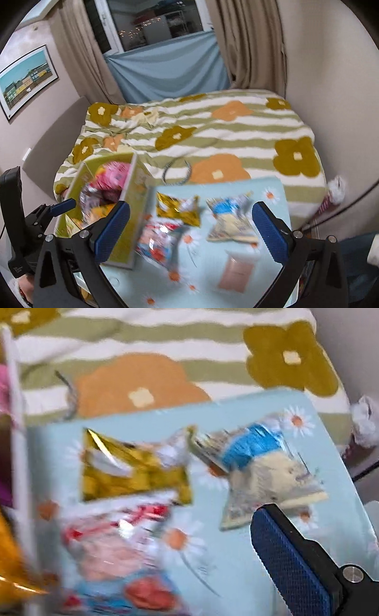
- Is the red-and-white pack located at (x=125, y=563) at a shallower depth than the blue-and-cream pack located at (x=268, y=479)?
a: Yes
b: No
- a
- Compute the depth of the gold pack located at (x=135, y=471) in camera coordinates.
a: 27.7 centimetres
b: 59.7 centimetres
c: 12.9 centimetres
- a
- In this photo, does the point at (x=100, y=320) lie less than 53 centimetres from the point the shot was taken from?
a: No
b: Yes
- a
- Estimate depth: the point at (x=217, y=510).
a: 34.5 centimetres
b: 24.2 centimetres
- a
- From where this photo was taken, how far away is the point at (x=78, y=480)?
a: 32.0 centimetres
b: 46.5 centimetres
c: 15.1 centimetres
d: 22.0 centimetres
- a
